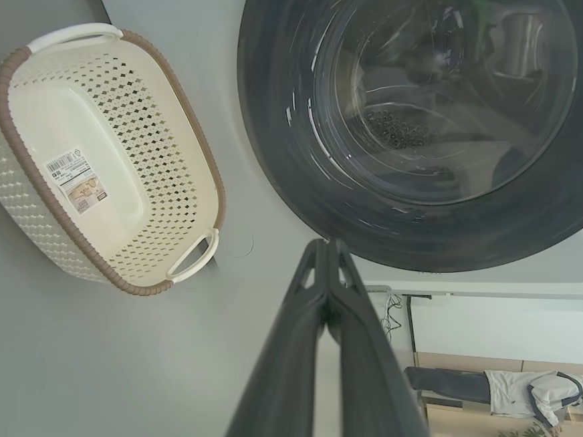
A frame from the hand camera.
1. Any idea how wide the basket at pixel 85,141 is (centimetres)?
That'd be about 23.3 cm.
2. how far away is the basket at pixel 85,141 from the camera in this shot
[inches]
The camera is 17.2 in from the basket at pixel 85,141.
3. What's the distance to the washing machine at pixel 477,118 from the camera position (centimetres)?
The washing machine at pixel 477,118 sits about 40.5 cm away.
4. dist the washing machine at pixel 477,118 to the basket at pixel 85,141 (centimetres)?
51.8 cm
